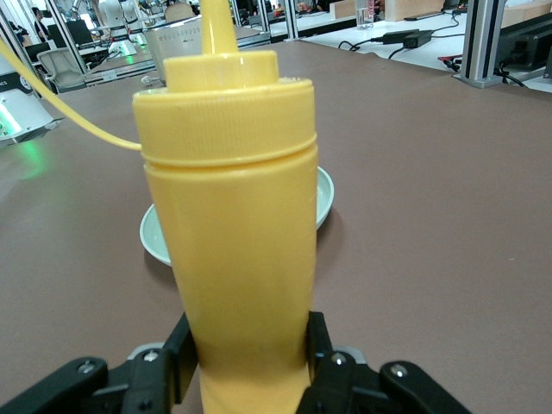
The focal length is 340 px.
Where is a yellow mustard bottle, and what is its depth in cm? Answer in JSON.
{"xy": [228, 135], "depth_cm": 7.4}
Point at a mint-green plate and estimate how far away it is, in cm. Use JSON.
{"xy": [152, 239], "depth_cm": 32.6}
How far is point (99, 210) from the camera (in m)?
0.444
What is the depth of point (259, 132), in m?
0.075
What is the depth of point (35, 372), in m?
0.242
